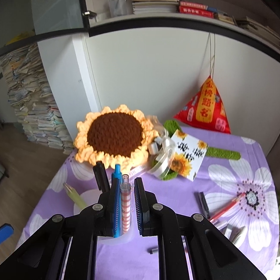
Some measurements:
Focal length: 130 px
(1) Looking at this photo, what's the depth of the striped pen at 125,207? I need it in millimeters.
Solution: 115 millimeters.
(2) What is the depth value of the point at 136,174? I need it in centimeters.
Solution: 26.9 centimeters.
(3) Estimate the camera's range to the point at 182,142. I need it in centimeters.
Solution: 29.8 centimeters.
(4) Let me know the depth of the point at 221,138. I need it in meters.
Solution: 0.342 meters.
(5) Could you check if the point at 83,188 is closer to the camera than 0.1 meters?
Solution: No.
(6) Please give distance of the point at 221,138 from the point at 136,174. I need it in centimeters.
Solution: 27.2 centimeters.
